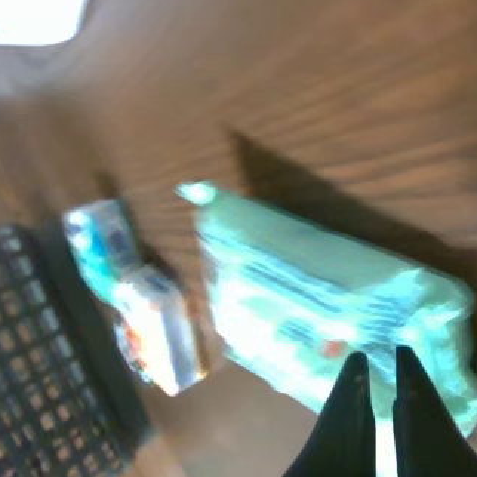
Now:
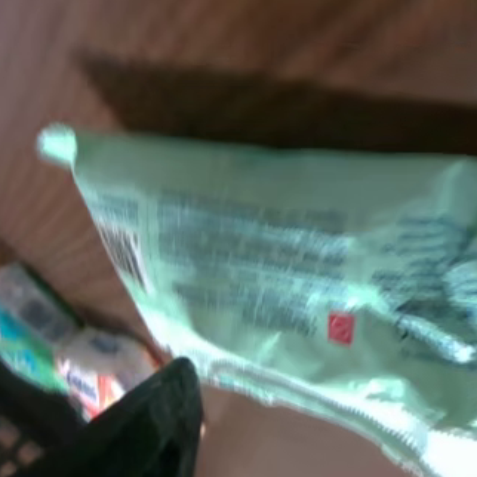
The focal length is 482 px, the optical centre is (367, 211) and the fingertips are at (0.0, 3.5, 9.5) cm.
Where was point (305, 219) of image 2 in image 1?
[325, 280]
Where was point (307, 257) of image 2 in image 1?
[320, 303]
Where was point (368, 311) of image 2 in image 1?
[347, 344]
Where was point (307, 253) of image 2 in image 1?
[321, 302]
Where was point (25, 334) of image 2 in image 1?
[106, 253]
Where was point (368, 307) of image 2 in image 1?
[348, 341]
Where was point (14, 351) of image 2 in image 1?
[93, 263]
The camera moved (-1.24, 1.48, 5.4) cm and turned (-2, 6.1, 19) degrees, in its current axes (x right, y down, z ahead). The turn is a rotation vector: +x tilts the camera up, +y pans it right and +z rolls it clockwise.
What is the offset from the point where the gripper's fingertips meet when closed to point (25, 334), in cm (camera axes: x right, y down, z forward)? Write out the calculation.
Same point in image 1: (106, 253)
Lens distortion: small
Without the rotation = (106, 253) rotated by (2, -6.1, -19) degrees = (66, 335)
Parallax in x = 66 - 25 = 41 px
Pixels from centre = 66 - 367 = -301 px
Depth = (focal length * move right - pixels from centre * move ahead) / parallax = (482 * (-1.24) - (-301) * 5.4) / 41 = (-597.68 - (-1625.4)) / 41 = 1027.72 / 41 = 25.1 cm
Right of the camera ~ -18.0 cm
Down from the camera ~ 6.5 cm
Offset = (right, down, depth) - fingertips = (-18.0, 6.5, 25.1) - (0.0, 3.5, 9.5) = (-18.0, 3.0, 15.6) cm
Between the fingers? no
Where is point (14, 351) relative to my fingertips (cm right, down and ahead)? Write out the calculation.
Same point in image 1: (93, 263)
Lens distortion: small
Without the rotation = (93, 263) rotated by (2, -6.1, -19) degrees = (56, 349)
Parallax in x = 56 - 14 = 42 px
Pixels from centre = 56 - 367 = -311 px
Depth = (focal length * move right - pixels from centre * move ahead) / parallax = (482 * (-1.24) - (-311) * 5.4) / 42 = (-597.68 - (-1679.4)) / 42 = 1081.72 / 42 = 25.8 cm
Right of the camera ~ -19.2 cm
Down from the camera ~ 7.6 cm
Offset = (right, down, depth) - fingertips = (-19.2, 7.6, 25.8) - (0.0, 3.5, 9.5) = (-19.2, 4.1, 16.3) cm
Between the fingers? no
